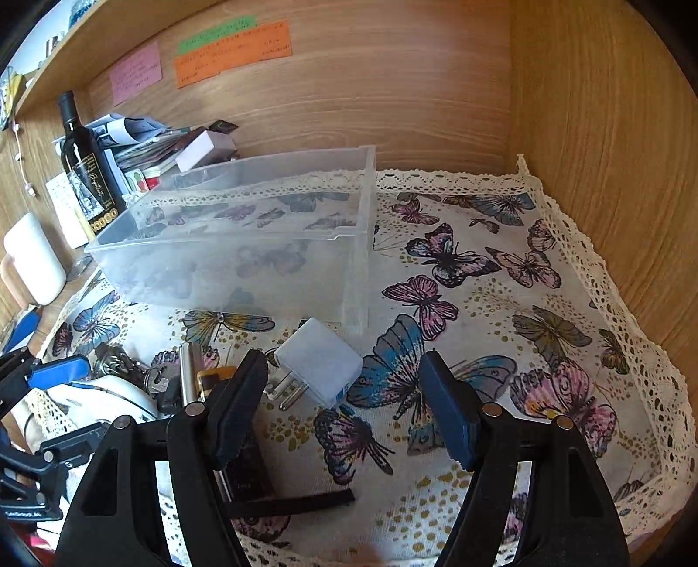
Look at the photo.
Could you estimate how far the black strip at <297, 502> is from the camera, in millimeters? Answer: 90 mm
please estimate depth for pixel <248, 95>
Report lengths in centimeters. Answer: 31.6 cm
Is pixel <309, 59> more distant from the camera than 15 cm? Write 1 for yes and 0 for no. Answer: 1
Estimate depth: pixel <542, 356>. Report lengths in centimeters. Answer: 12.2 cm
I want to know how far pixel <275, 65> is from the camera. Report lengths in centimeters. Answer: 28.1 cm
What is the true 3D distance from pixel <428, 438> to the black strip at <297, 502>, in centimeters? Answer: 6.8 cm
